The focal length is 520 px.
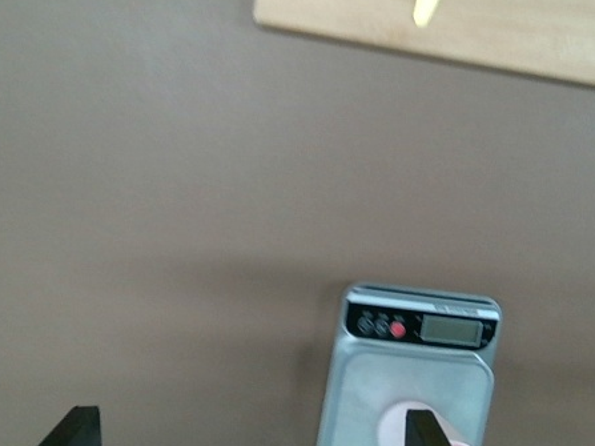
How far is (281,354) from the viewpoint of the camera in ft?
1.54

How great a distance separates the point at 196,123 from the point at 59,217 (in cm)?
14.1

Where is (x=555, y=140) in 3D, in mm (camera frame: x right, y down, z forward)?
(227, -73, 457)

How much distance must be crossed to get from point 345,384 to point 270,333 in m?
0.08

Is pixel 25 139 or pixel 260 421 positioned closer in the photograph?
pixel 25 139

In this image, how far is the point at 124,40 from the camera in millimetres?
413

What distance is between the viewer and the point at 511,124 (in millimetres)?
451

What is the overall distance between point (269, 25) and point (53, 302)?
298 mm

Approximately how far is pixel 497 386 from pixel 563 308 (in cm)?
9.6

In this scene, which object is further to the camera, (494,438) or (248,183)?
(494,438)

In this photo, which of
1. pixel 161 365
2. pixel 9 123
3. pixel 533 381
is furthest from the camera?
pixel 533 381

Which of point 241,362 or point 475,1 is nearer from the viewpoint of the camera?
point 475,1

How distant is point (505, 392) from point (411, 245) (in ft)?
0.57

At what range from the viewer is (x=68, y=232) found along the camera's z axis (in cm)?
43.4

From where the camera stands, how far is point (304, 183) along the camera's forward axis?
17.52 inches

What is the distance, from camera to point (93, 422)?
5.64 inches

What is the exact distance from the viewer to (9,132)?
417 mm

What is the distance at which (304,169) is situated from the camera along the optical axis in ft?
1.46

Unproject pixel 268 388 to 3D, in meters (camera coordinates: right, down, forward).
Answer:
(-0.027, 0.152, 0.473)

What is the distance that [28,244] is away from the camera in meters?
0.43

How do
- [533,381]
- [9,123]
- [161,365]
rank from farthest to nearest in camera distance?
[533,381]
[161,365]
[9,123]

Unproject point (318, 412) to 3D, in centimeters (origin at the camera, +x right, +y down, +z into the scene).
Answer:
(2.0, 17.7, 48.1)

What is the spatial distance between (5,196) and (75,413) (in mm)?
346
